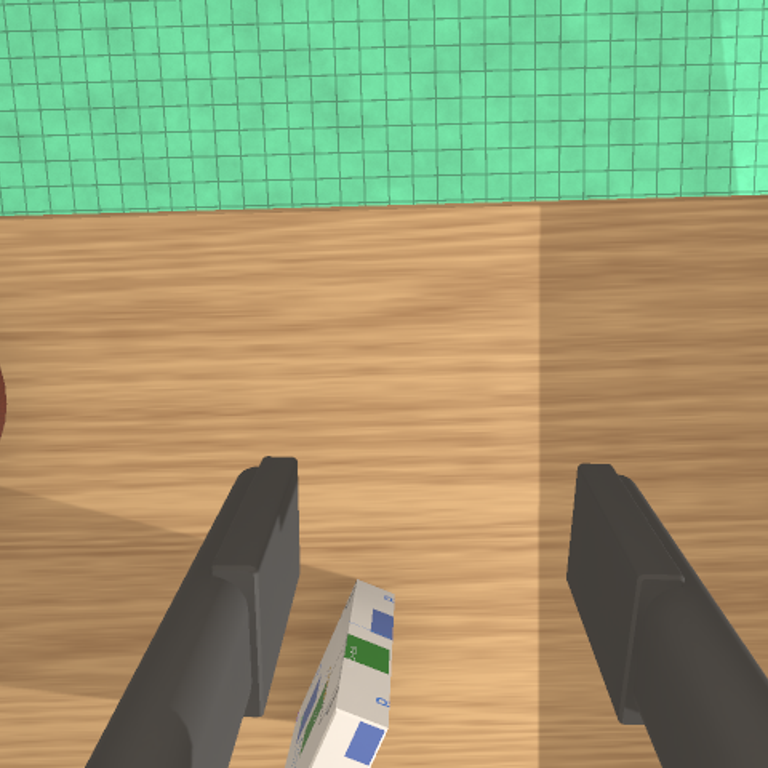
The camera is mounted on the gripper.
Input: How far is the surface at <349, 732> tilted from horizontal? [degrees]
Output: 0°
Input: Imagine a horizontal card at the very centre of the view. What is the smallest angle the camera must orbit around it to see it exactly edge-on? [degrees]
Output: 80°
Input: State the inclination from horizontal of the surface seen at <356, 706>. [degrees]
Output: 89°
